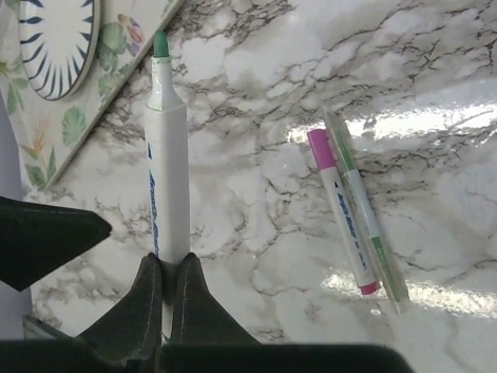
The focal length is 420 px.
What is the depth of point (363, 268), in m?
0.289
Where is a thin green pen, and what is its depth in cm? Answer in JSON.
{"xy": [393, 279], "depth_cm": 28.1}
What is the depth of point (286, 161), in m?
0.332
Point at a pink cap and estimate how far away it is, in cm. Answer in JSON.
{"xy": [318, 136], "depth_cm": 30.4}
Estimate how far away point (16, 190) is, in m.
0.751
